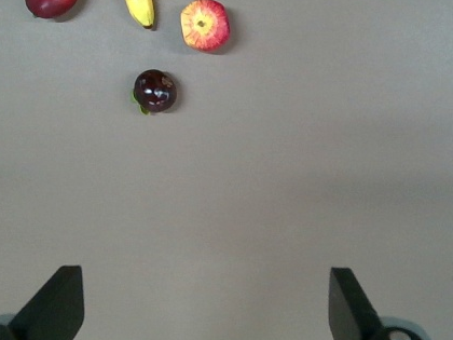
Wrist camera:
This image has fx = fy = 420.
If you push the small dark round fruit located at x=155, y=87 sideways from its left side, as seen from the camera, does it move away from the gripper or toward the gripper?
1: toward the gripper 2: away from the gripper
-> 1: toward the gripper
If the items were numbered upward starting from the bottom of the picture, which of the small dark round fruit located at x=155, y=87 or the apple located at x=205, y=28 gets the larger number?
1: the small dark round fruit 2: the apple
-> 2: the apple
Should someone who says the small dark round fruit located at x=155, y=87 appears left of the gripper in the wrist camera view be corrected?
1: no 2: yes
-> 1: no
